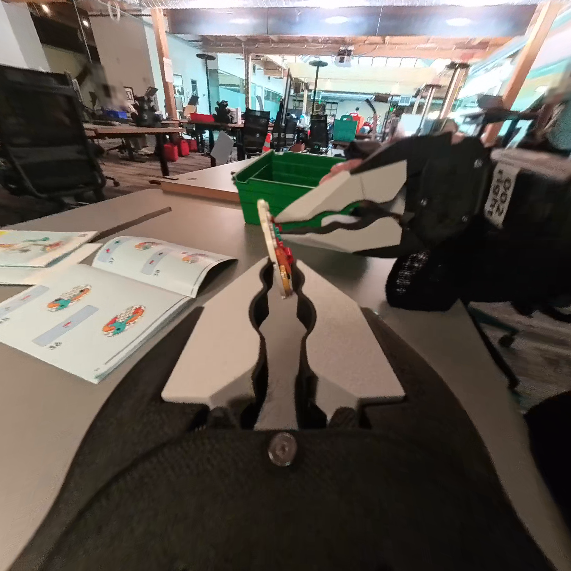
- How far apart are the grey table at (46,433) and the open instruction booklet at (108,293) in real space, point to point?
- Going straight from the grey table at (46,433) to the open instruction booklet at (108,293) covers 154 mm.
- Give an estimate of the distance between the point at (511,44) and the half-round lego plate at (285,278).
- A straight line from the point at (511,44) to the half-round lego plate at (285,278) would be 7311 mm long.
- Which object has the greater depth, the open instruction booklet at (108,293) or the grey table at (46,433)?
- Of the open instruction booklet at (108,293) and the grey table at (46,433), the one farther from the camera is the open instruction booklet.
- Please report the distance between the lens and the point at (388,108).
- The point at (388,108) appears at a camera distance of 4723 mm.
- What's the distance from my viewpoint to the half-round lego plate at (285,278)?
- The range from the camera to the half-round lego plate at (285,278) is 133 mm.
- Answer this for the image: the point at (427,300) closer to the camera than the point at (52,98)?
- Yes
